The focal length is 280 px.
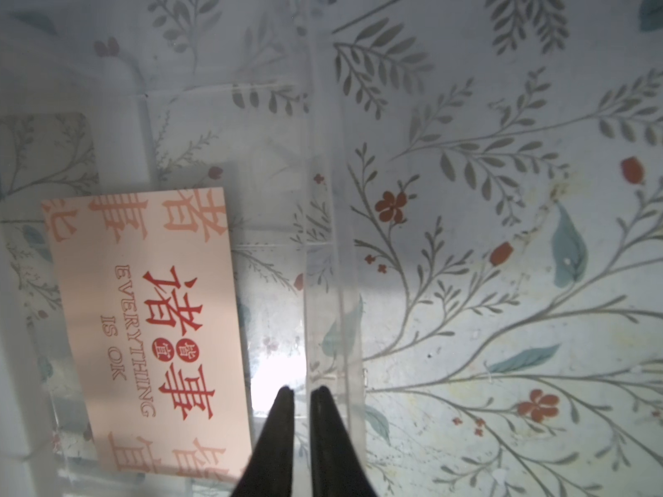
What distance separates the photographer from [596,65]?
0.349 feet

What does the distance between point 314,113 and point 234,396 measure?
0.14 metres

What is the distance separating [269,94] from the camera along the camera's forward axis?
11.5 centimetres

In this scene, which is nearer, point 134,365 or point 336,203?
point 336,203

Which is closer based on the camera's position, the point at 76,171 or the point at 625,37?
the point at 625,37

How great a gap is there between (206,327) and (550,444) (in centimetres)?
16.9

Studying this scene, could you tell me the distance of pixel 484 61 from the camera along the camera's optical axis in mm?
108

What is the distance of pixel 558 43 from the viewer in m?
0.11

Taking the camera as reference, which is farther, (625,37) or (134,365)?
(134,365)

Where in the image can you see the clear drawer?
(330,180)

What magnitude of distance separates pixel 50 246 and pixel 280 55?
14.9 centimetres

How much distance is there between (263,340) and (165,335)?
2.10 inches

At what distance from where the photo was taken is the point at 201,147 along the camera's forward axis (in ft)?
0.40

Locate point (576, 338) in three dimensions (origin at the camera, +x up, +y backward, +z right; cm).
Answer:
(-3.5, -12.7, 10.2)

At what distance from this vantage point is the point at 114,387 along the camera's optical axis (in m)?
0.15

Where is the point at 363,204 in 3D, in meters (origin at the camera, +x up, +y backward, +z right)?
(0.018, -0.122, 0.013)

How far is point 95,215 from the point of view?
0.13 meters

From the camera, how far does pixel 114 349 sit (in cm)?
14.4
